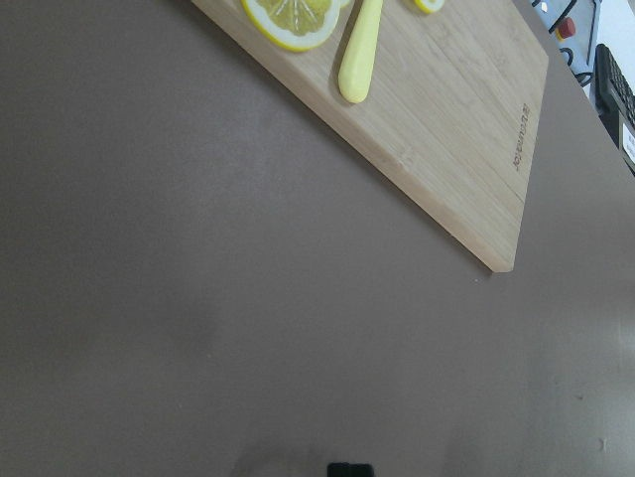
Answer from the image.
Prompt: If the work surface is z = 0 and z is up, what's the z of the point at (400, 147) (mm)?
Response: 17

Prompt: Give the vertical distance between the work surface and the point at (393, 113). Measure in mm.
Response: 17

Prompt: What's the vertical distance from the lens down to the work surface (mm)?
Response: 200

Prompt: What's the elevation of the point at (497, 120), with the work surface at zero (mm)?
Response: 18

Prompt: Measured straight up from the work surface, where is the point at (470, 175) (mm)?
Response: 18

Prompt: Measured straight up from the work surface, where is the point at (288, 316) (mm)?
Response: 0

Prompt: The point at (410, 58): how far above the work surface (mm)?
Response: 18

